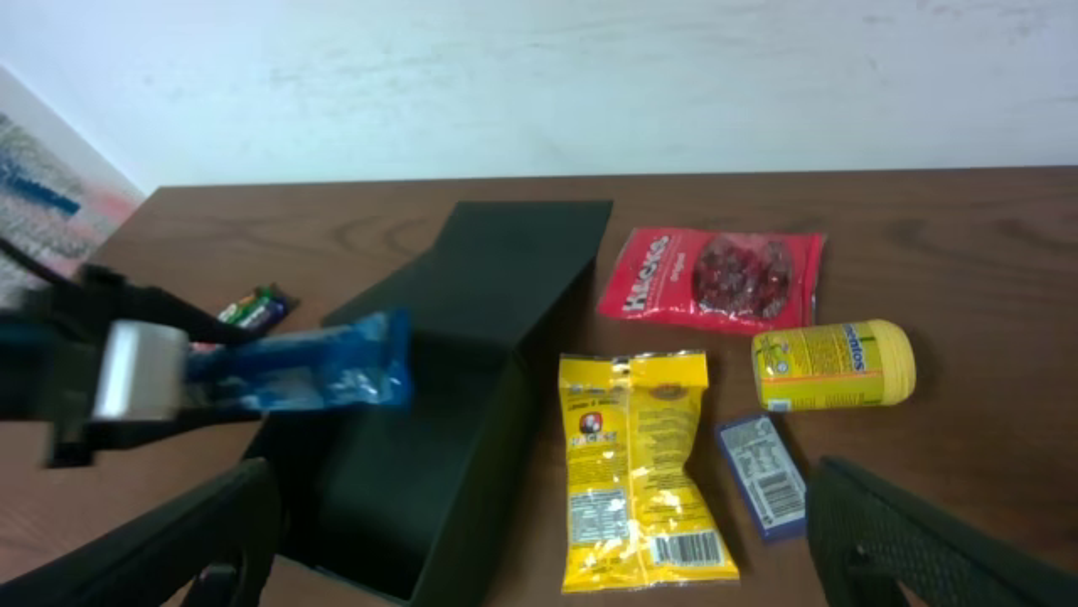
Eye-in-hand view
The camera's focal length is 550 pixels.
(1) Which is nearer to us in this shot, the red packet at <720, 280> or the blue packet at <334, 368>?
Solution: The blue packet
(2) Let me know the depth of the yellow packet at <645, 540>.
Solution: 0.343 m
